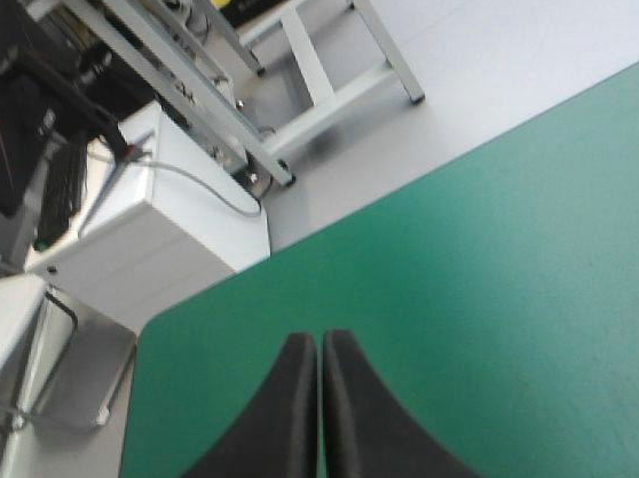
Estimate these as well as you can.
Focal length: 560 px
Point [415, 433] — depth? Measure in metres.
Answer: 0.080 metres from the camera.
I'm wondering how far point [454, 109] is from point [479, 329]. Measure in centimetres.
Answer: It comes to 127.1 centimetres.
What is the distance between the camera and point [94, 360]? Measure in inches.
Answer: I'd say 81.7 inches.
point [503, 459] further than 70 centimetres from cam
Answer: no
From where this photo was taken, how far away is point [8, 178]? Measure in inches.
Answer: Point [8, 178] sits about 46.5 inches away.
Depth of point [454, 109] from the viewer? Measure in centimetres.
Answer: Looks like 161.3 centimetres.
